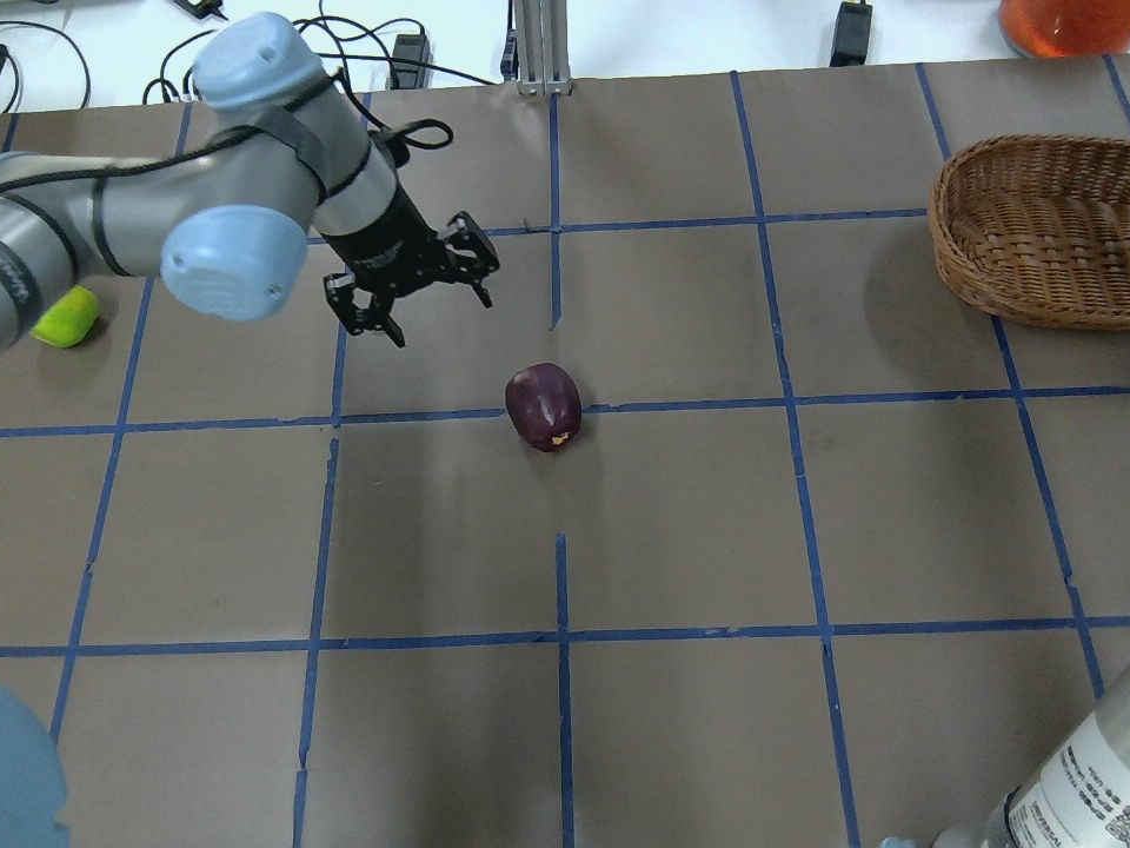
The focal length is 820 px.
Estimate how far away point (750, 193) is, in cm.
98.8
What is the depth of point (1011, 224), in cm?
93.2
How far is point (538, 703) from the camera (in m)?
0.76
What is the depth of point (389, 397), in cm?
90.4
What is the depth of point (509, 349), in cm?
91.3
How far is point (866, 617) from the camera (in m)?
0.78
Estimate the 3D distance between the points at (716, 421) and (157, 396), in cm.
61.4
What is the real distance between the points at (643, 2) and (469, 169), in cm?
44.8
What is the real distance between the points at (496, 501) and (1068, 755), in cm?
53.6
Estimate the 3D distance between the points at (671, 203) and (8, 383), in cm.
79.7
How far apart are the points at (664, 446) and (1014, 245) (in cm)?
45.6
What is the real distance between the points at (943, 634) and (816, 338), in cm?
32.9
